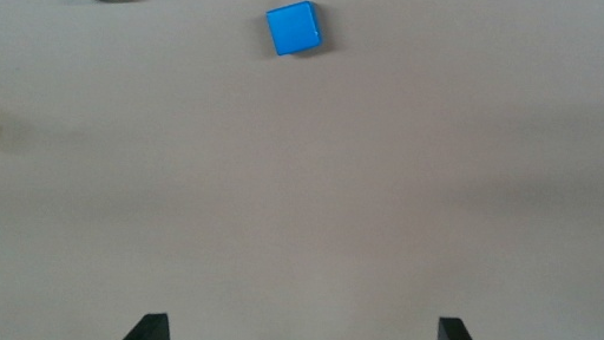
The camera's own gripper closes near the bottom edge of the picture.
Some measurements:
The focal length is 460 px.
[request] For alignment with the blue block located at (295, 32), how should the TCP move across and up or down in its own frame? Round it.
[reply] 3 cm left / 16 cm up
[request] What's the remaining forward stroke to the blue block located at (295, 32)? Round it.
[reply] 36 cm
